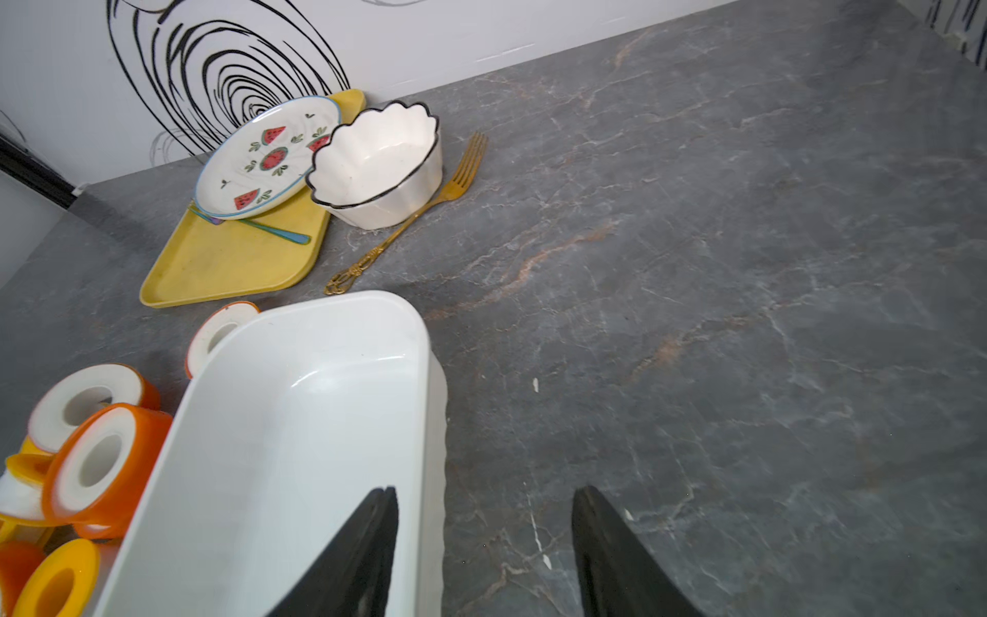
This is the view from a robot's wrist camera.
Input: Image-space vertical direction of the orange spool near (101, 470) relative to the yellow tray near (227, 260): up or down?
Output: down
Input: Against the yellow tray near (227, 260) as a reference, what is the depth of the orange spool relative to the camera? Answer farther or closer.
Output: closer
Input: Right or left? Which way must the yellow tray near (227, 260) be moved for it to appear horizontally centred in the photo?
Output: right
